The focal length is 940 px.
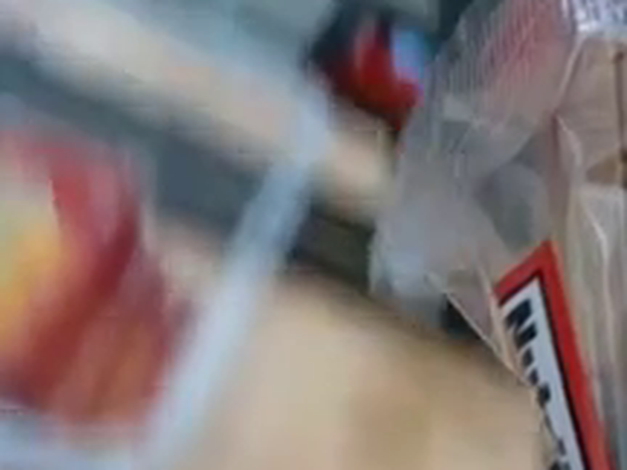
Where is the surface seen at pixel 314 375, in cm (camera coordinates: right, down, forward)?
(0.2, 8.0, 54.1)

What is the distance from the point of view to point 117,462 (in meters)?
0.291

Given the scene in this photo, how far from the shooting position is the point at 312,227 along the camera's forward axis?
0.612 metres

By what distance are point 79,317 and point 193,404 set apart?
0.105m

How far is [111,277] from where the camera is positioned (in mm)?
431

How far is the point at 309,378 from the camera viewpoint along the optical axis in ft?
1.764

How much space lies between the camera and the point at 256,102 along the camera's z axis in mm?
702

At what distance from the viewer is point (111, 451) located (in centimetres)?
29.3

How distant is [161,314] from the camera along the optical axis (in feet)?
1.613

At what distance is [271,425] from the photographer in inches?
19.92

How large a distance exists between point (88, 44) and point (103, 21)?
0.033m

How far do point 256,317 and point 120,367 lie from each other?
0.120m

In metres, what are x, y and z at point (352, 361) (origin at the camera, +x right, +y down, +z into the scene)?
(0.024, 0.074, 0.557)

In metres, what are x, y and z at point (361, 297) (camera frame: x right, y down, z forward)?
(0.031, 0.039, 0.599)

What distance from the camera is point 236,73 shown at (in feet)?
2.367
